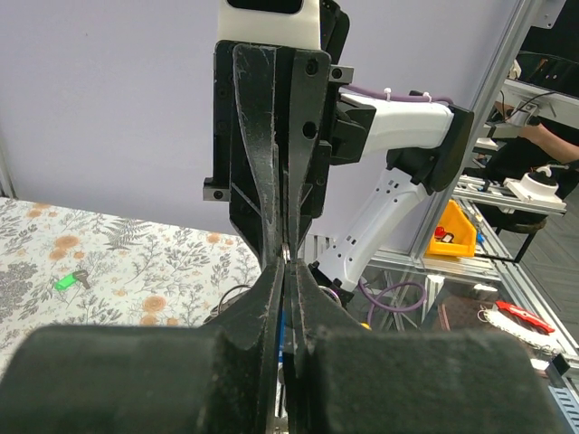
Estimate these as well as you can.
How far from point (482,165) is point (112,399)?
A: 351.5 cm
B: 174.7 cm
B: 174.7 cm
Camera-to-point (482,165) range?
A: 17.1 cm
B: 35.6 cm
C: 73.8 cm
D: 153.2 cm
D: 153.2 cm
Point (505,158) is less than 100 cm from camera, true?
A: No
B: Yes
A: No
